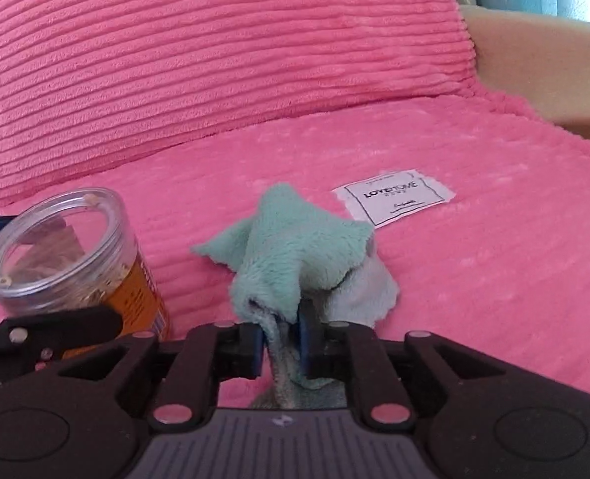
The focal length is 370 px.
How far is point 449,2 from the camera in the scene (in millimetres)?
549

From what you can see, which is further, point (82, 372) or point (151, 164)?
point (151, 164)

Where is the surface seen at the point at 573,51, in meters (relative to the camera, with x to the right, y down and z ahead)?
(0.384, -0.255, 0.354)

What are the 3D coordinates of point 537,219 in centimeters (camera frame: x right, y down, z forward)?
(22.8, -1.8, 29.7)

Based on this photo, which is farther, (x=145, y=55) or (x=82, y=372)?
(x=145, y=55)

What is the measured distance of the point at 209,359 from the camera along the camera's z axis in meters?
0.08

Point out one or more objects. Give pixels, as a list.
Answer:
- pink cushion [512,297]

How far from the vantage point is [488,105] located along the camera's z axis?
1.693 ft

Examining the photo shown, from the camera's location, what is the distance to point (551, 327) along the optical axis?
0.690ft

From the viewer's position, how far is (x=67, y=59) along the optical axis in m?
0.41

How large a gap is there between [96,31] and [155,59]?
105 millimetres

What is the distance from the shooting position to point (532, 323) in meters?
0.22

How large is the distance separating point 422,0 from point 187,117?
47.5cm

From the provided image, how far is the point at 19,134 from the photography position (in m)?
0.41

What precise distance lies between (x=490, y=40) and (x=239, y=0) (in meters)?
0.40

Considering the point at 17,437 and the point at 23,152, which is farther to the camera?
the point at 23,152

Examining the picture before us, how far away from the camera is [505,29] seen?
0.43m

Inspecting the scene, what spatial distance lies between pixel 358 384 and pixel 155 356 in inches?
1.91
